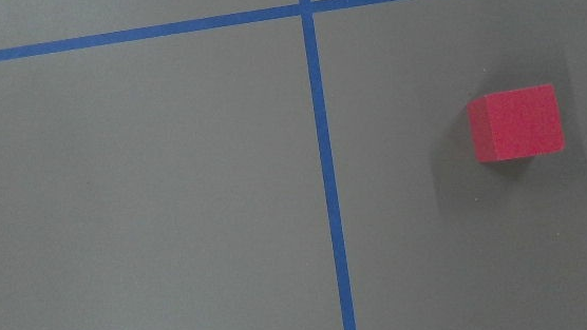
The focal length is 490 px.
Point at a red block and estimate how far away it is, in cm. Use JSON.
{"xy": [516, 122], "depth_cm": 35.3}
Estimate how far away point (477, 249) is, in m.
0.405
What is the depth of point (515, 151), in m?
0.352
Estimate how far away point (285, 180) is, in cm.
41.7
